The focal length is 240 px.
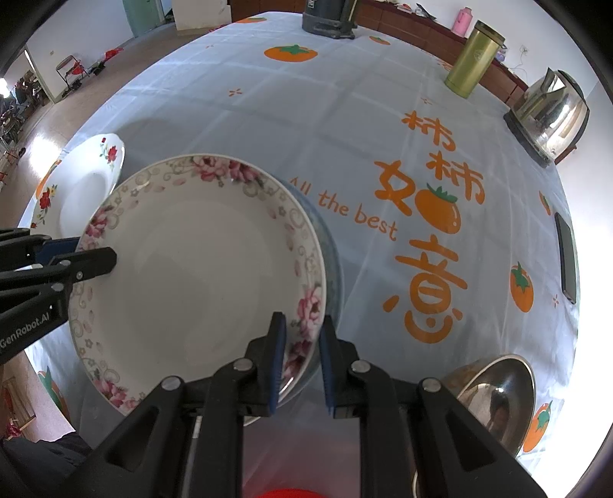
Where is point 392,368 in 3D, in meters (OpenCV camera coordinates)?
(0.068, 0.079, 0.152)

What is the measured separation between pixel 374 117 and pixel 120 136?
1.066 ft

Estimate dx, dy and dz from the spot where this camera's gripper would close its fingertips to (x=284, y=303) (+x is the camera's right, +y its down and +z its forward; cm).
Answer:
(-1.0, -1.3, 0.4)

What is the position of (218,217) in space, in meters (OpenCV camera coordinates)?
(-0.054, -0.030, 0.149)

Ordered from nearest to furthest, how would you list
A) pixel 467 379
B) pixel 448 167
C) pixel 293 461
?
pixel 467 379 → pixel 293 461 → pixel 448 167

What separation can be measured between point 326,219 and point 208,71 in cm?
31.6

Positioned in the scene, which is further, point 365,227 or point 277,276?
point 365,227

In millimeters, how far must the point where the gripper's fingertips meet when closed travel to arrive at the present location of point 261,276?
39

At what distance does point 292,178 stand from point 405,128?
0.531ft

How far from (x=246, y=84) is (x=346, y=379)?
0.330 metres

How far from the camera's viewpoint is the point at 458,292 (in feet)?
0.563

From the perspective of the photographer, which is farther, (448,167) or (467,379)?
(448,167)

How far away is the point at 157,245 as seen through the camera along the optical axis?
145 mm

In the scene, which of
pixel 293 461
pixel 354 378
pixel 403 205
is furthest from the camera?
pixel 403 205

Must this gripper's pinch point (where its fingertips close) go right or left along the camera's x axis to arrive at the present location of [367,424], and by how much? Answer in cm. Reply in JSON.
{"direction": "right", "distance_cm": 1.7}

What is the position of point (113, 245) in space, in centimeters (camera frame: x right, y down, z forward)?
(-13.8, -1.3, 13.3)

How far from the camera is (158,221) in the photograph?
14.6cm

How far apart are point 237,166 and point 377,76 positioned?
0.307m

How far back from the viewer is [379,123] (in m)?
0.224

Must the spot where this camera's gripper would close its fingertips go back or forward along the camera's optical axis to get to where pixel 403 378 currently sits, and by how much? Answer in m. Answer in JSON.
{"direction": "forward", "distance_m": 0.020}

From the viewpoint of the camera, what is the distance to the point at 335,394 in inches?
2.62

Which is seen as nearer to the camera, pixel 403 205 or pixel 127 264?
pixel 127 264

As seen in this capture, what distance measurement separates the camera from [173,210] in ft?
0.485

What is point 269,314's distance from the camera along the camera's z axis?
13.5cm

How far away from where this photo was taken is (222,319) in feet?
0.453

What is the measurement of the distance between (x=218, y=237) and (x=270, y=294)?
5.1 cm

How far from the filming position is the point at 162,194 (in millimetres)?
143
